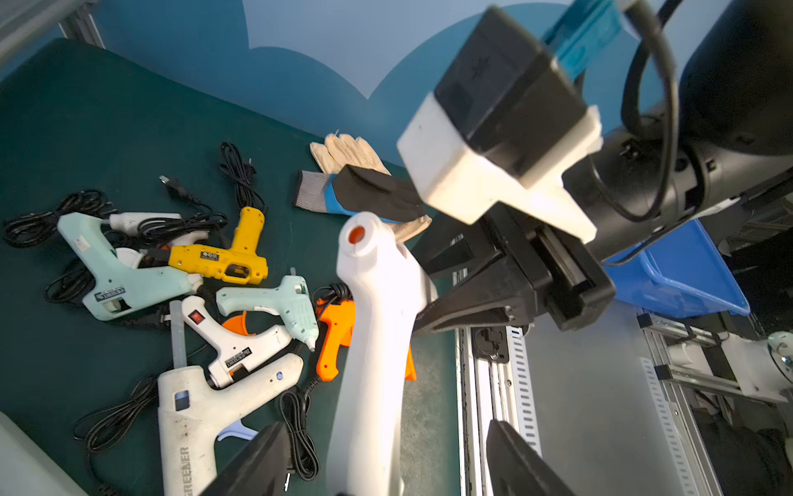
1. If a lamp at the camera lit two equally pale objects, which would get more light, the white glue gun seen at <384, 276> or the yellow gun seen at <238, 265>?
the white glue gun
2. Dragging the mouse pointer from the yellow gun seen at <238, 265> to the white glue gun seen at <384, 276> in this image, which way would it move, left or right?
right
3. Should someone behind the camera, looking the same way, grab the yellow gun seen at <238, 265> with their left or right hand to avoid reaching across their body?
left
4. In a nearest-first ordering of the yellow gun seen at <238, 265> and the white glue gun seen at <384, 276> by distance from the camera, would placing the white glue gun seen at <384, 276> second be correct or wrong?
wrong
